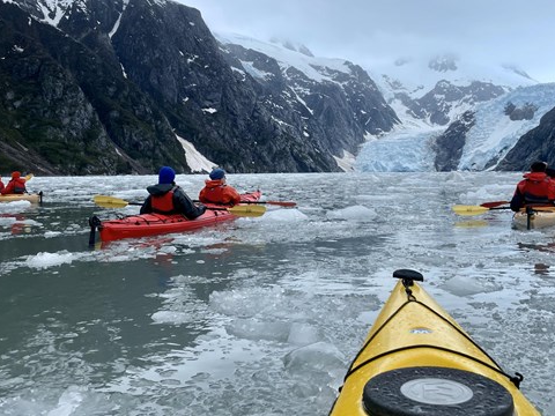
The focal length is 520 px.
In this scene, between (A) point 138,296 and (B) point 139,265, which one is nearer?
(A) point 138,296

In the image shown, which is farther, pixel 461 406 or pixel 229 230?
pixel 229 230

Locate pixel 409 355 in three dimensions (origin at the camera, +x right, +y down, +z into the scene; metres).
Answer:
(0.82, 0.91, 3.23)

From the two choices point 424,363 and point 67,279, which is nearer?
point 424,363

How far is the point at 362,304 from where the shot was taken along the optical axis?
645cm

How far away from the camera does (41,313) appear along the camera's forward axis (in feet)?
20.2

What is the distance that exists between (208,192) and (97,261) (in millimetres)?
7853

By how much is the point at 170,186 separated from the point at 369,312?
27.8 feet

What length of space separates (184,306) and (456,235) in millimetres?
8520

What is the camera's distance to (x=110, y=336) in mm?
5336

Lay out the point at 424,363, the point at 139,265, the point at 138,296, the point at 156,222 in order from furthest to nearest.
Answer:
the point at 156,222
the point at 139,265
the point at 138,296
the point at 424,363

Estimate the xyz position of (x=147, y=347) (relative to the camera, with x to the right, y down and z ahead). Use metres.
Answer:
(-1.26, 1.35, 5.03)

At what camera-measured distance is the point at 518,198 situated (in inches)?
594

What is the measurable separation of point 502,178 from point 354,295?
65952mm

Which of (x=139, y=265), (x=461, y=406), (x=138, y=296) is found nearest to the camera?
(x=461, y=406)

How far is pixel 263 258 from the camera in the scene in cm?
991

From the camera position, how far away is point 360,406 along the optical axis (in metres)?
2.68

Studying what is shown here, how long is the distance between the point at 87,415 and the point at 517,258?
831 centimetres

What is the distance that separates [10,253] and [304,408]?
342 inches

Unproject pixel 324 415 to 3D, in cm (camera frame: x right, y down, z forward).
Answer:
(33, 145, 364)

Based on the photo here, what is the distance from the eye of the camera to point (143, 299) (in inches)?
267

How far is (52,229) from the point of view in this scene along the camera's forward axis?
14.4 m

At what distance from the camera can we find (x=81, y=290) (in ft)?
24.0
